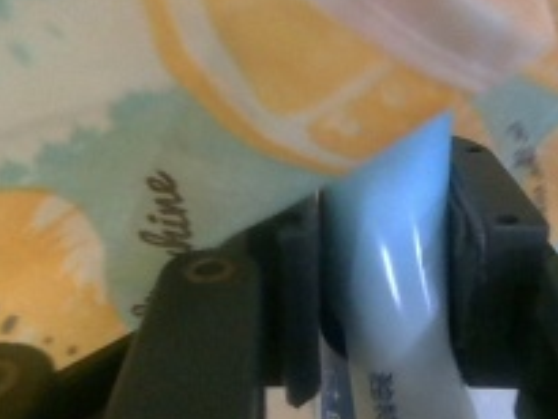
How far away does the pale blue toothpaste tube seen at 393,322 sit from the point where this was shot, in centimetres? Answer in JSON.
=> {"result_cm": 9.0}
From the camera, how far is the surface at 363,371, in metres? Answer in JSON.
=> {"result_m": 0.091}
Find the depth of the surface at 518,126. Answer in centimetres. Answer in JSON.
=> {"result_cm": 12.5}
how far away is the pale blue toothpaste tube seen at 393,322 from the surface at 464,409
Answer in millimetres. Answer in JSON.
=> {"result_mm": 17}
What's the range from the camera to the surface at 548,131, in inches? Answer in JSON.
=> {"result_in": 4.9}
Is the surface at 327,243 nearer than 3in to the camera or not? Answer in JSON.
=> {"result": false}
